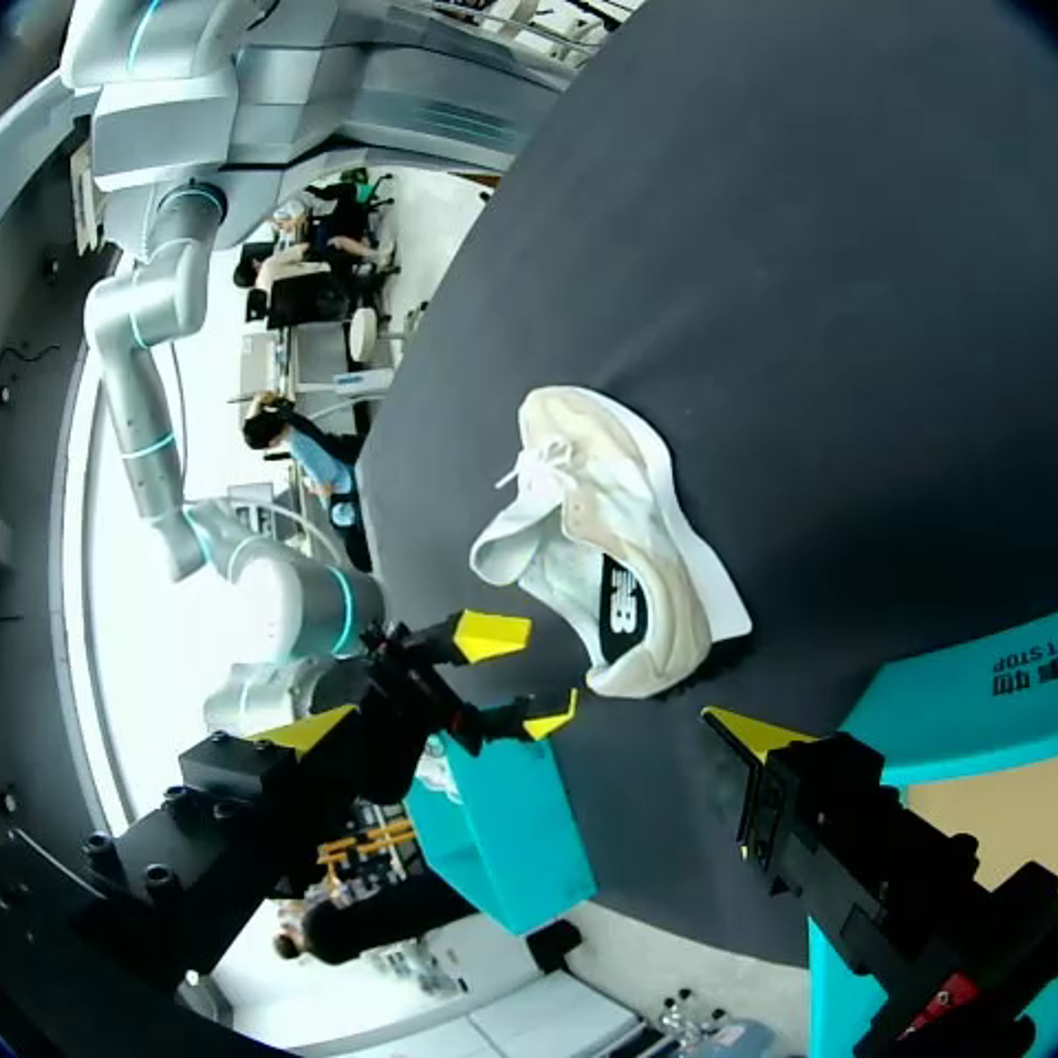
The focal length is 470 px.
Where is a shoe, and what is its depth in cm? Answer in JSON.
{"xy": [596, 538], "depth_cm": 30.6}
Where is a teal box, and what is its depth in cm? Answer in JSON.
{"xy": [508, 847], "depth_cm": 48.5}
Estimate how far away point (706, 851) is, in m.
0.357
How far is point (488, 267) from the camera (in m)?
0.544
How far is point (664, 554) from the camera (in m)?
0.321
